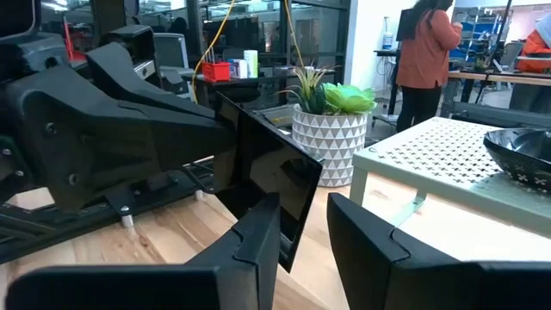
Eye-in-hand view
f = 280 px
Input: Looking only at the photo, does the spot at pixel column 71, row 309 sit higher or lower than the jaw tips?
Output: Lower.
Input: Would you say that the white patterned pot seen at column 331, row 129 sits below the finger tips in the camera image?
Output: No.
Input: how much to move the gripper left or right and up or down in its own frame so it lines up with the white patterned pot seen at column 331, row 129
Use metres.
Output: 0.072 m right / 0.062 m down.
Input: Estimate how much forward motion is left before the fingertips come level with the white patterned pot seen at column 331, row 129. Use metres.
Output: 0.333 m.
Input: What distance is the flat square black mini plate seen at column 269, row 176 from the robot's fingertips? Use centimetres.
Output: 1.9 cm.
